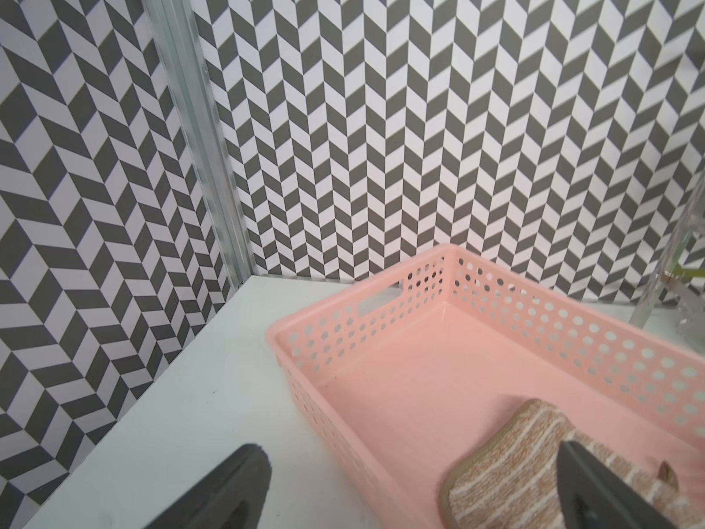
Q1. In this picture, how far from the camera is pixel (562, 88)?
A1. 33 cm.

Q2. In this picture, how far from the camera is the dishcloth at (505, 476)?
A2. 22 cm.

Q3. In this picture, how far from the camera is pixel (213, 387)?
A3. 31 cm.

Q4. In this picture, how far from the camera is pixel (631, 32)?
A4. 29 cm.

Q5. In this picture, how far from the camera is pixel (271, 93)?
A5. 39 cm.

